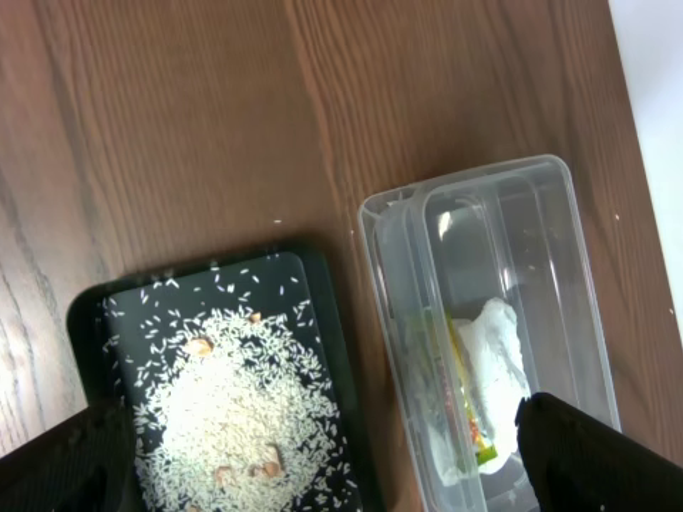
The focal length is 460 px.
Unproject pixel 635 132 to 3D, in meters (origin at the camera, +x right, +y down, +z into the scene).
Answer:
(0.318, -0.134, 0.511)

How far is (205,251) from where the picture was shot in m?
0.372

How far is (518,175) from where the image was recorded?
0.342 meters

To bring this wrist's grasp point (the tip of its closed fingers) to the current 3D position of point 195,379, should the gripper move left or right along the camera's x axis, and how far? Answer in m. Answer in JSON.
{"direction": "left", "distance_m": 0.112}

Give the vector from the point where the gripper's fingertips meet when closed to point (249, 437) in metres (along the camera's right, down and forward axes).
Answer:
(-0.071, 0.116, 0.283)

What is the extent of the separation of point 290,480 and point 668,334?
0.436 m

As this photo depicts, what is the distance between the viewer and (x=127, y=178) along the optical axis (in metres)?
0.355

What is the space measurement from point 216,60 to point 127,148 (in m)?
0.104

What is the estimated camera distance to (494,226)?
0.445m

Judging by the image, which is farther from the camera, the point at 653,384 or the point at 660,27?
the point at 653,384

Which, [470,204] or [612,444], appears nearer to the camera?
[612,444]

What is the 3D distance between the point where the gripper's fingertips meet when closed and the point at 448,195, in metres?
0.265

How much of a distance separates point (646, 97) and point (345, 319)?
0.399 meters

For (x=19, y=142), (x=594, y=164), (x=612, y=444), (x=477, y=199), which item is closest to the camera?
(x=612, y=444)

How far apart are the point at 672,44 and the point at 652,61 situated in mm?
24

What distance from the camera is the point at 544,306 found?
41.8 centimetres

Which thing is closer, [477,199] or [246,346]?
[246,346]

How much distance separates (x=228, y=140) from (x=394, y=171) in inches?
5.94

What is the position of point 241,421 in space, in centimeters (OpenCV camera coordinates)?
(-8.3, 13.6, 37.6)

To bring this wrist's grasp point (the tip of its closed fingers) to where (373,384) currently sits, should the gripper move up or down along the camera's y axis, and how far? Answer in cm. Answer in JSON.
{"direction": "down", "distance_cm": 8.1}

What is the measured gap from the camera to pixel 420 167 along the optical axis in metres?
0.434

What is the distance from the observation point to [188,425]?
0.364 m

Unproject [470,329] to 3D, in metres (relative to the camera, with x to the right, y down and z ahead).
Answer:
(0.113, 0.065, 0.413)

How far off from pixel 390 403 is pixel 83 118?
1.142 ft

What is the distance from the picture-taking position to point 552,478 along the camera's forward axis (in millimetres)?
85

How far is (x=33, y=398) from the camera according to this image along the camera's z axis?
1.093 feet

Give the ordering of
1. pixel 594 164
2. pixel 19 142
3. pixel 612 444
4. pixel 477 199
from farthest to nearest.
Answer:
pixel 594 164 → pixel 477 199 → pixel 19 142 → pixel 612 444
